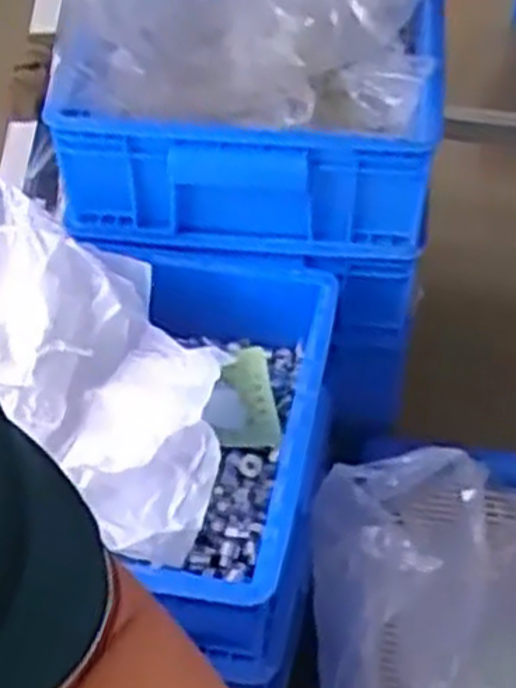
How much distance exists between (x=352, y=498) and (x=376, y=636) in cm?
10.0

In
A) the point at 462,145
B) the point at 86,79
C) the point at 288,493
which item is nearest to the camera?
the point at 288,493

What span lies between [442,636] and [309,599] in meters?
0.103

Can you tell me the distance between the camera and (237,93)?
79.3 centimetres

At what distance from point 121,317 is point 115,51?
0.219 metres

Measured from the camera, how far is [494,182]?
125.0 cm

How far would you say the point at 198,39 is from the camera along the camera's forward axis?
834 millimetres

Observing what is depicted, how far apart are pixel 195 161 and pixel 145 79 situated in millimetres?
87

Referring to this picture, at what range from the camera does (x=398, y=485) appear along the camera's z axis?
2.276 feet

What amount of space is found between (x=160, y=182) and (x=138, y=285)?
3.84 inches

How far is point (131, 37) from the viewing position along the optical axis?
0.791 m

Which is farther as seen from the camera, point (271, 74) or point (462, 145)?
point (462, 145)

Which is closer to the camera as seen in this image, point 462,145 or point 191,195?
point 191,195

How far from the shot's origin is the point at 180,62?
31.52 inches

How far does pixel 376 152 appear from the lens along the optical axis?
0.737 m

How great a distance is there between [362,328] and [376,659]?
29.1 centimetres

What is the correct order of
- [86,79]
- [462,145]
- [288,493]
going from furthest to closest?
[462,145] > [86,79] > [288,493]

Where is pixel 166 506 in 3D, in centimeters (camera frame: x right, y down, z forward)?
(-5.9, 10.4, 63.6)

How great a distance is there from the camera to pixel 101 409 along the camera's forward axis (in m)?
0.688

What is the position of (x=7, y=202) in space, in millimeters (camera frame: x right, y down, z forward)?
(-175, -99, 708)

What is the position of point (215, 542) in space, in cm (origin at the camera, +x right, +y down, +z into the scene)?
(-3.0, 13.9, 69.1)

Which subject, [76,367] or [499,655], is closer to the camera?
[76,367]

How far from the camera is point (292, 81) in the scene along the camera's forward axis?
809 millimetres
